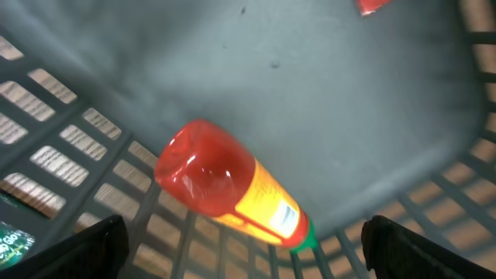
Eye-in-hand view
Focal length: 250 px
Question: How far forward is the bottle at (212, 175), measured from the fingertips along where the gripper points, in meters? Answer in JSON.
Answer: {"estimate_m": 0.067}

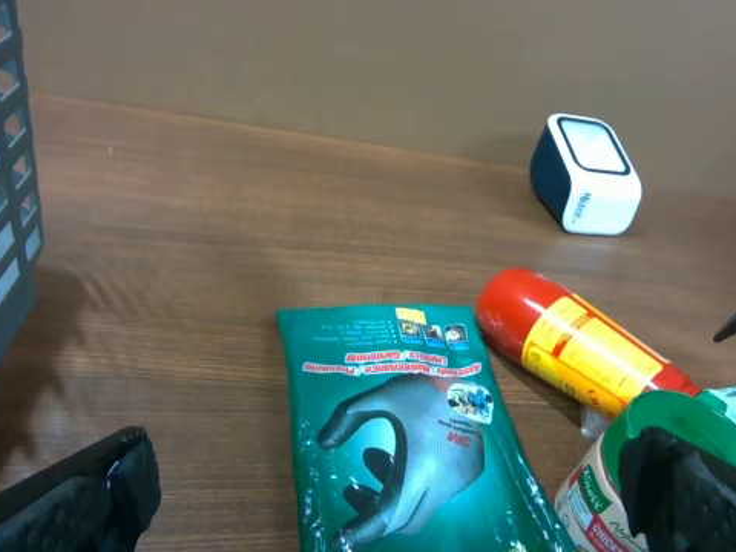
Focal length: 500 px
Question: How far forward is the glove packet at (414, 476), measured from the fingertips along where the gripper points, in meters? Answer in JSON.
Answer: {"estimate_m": 0.109}

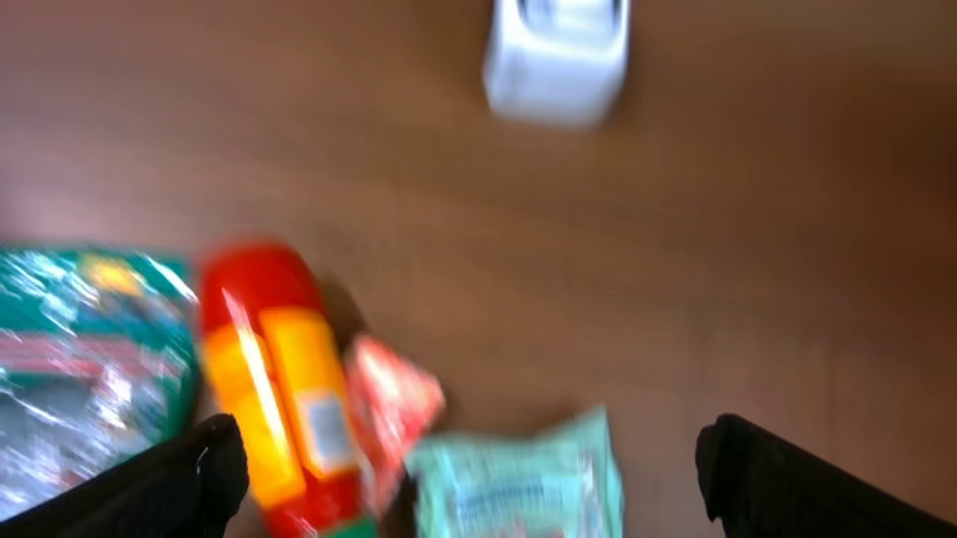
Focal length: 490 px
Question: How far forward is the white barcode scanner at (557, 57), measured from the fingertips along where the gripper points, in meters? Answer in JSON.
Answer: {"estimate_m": 0.285}

